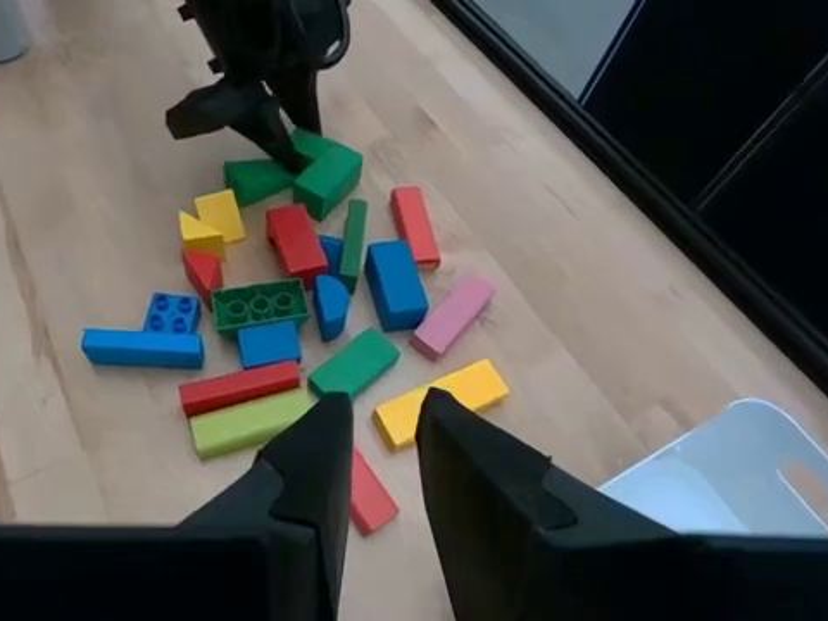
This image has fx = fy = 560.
<question>If this photo were flipped horizontally, which side of the stray blue block at (397, 290) would the long green block at (240, 425) appear on, right or left?</question>
<answer>Right.</answer>
<question>With a dark bar growing down from the image's top, would the pink bar at (459, 309) stay uncovered longer than the long green block at (240, 425)?</question>
<answer>No.</answer>
<question>Rotate the picture so its left edge becomes the top. Is the pink bar at (459, 309) now above or below the long green block at (240, 425)?</question>
<answer>Below.</answer>
